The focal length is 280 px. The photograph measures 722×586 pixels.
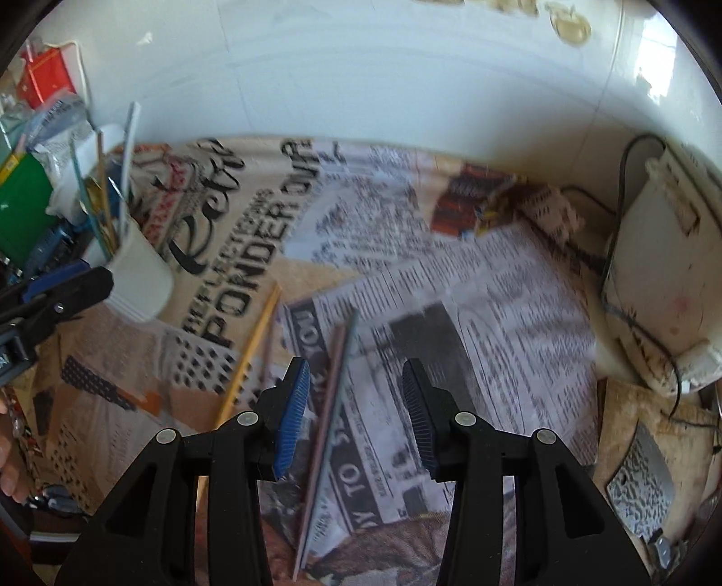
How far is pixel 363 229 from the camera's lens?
0.29 m

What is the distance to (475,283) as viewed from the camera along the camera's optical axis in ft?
0.84

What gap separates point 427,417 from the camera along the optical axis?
0.267 feet

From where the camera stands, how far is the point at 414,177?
324mm

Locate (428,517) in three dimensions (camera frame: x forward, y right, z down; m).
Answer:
(0.160, 0.059, 0.170)

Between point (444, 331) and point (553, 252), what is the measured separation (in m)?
0.19

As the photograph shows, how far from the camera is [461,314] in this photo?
0.24 metres

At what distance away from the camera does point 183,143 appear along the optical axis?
0.36m

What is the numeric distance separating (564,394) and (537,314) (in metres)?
0.09

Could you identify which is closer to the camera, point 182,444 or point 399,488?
point 182,444

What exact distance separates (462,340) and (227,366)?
210mm

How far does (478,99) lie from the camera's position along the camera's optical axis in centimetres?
22.1

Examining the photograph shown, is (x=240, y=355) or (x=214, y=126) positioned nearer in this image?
(x=240, y=355)

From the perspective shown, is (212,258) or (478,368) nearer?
(478,368)

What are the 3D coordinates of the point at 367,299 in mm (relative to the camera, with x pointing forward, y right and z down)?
(255, 13, 1)

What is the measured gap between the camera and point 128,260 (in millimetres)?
198

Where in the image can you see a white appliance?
(667, 280)

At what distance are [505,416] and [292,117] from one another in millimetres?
406
